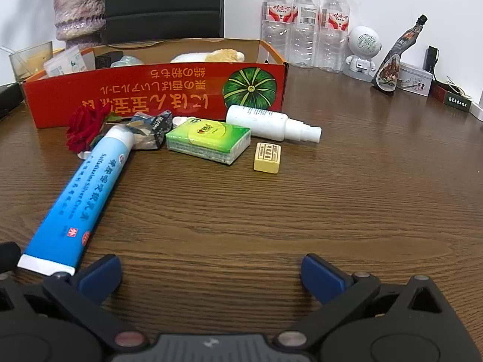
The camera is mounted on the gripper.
- If the arms must not cross, with one working from the image's left and the other from its right, which object goes to the right arm, the cream tube at (81,192) or the white spray bottle at (271,123)?
- the white spray bottle
- If the cream tube at (81,192) were slid straight up to the top edge of the photo, would it still be in the left half?
- yes
